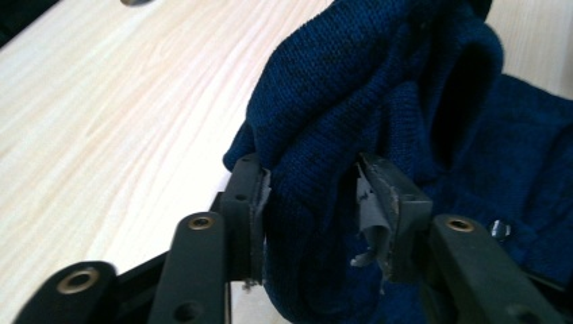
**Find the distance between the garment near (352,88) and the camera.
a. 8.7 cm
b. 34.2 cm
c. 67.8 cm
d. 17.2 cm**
a.

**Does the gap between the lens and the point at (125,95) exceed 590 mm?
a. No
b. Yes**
a.

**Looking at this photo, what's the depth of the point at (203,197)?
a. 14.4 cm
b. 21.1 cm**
b.

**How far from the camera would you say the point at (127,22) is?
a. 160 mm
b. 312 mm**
b.

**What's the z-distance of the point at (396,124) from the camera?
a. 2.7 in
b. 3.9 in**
b.

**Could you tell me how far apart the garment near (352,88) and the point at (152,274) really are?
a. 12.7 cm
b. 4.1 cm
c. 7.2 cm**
c.

